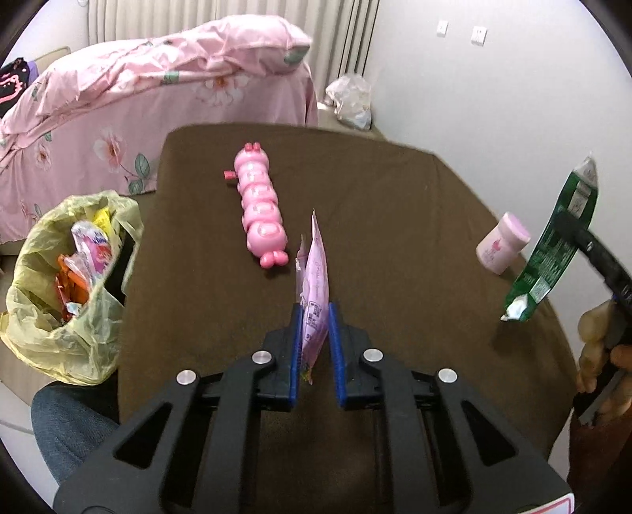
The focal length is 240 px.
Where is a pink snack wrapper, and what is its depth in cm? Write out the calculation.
Position in the image: (315, 273)
Edge pixels: (300, 297), (328, 297)
Apparent size = 328 − 300 = 28 px
True size ≈ 1.5 cm
Depth = focal length × true size ÷ apparent size = 240 × 1.5 ÷ 28 = 12.9 cm
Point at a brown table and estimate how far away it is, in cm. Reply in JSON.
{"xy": [395, 222], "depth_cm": 26.7}
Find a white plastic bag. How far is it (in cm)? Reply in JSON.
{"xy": [350, 101], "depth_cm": 155.1}
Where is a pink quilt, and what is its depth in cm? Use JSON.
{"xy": [138, 91], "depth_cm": 32.0}
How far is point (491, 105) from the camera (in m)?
0.630
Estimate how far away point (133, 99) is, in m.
0.329
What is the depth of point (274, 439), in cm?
10.9
